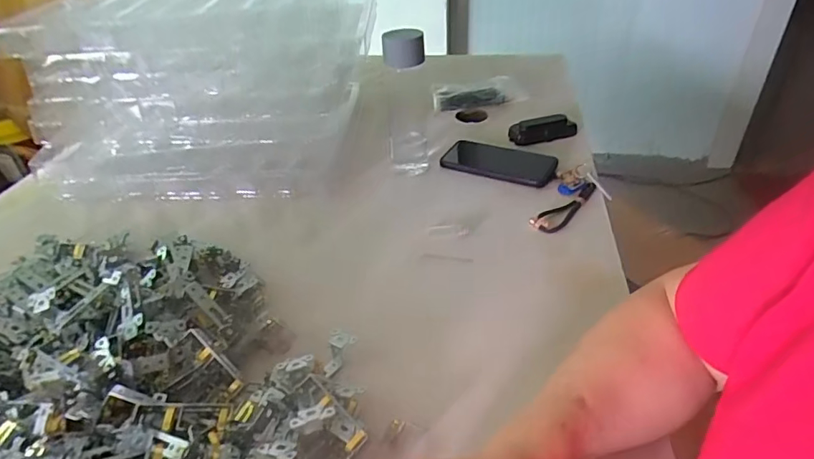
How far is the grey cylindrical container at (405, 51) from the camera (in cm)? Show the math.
Edges: (382, 48), (424, 48)
Real span ≈ 5.6 cm
Apparent span = 424 - 382 = 42 px
Focal length ≈ 490 px
Depth = focal length × real span / apparent span = 490 × 5.6 / 42 = 65.3 cm
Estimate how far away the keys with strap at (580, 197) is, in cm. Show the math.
Edges: (528, 223), (598, 180)
Real span ≈ 10.8 cm
Apparent span = √((598 - 528)² + (223 - 180)²) = 82 px
Depth = focal length × real span / apparent span = 490 × 10.8 / 82 = 64.5 cm
